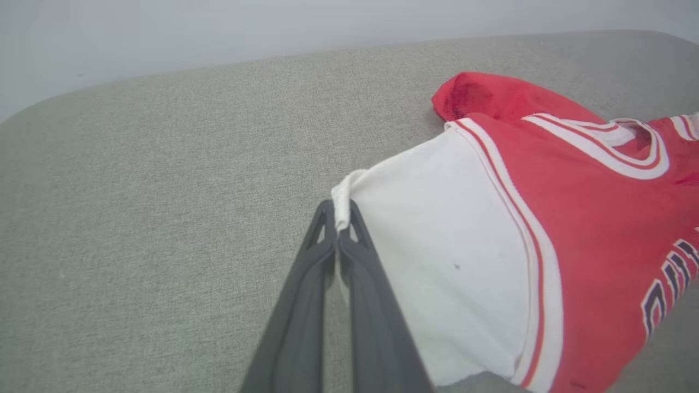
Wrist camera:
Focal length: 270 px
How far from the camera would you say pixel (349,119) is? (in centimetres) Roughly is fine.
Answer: It's 26 centimetres away.
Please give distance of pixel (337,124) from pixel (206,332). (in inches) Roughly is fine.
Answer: Estimated: 8 inches.
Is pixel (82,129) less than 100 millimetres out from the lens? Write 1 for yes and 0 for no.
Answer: 0
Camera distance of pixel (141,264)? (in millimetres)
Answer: That's 186 millimetres.
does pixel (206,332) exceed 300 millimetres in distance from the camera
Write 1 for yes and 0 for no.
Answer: 0
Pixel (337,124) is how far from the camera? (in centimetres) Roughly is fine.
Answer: About 26 centimetres from the camera.
